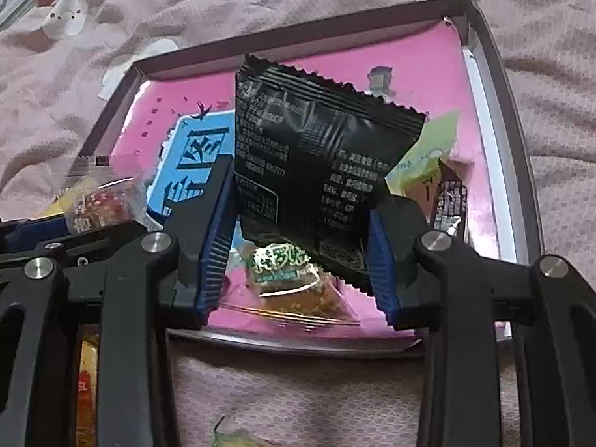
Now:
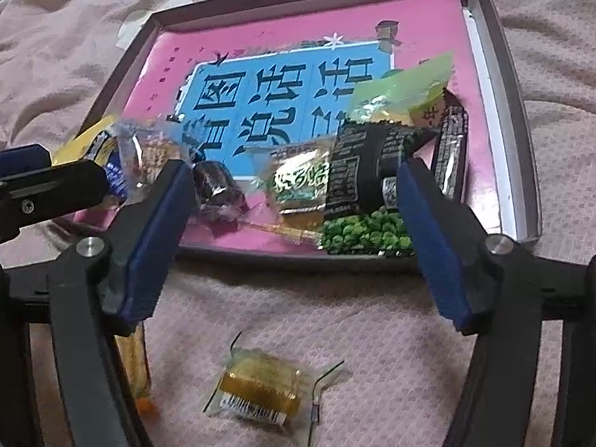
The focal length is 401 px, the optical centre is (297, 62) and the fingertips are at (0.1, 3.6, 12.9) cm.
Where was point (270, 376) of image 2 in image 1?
out of view
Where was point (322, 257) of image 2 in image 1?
[307, 339]
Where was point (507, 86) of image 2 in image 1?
[511, 137]
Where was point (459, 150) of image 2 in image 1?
[457, 230]
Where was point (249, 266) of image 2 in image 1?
[232, 349]
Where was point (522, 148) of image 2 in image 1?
[526, 209]
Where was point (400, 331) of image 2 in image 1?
[391, 418]
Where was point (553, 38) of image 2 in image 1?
[564, 82]
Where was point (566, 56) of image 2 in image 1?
[578, 103]
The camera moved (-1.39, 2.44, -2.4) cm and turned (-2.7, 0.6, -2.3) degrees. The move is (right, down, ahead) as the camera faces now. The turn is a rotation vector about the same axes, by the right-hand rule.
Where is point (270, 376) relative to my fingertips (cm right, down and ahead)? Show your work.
Same point in image 1: out of view, so can't triangulate
Depth by eye ≈ 13.2 cm
Right of the camera ≈ -1.2 cm
Down from the camera ≈ 13.4 cm
Offset = (right, down, depth) - fingertips = (-1.2, 13.4, 13.2) - (0.1, 3.6, 12.9) = (-1.3, 9.8, 0.3) cm
If I closed now, would that point be between the fingertips? no
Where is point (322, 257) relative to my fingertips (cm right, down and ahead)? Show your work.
Same point in image 1: (307, 339)
Lens distortion: too large to triangulate
Depth by eye ≈ 15.7 cm
Right of the camera ≈ 1.0 cm
Down from the camera ≈ 8.4 cm
Offset = (right, down, depth) - fingertips = (1.0, 8.4, 15.7) - (0.1, 3.6, 12.9) = (0.9, 4.8, 2.8) cm
If I closed now, would that point be between the fingertips? no
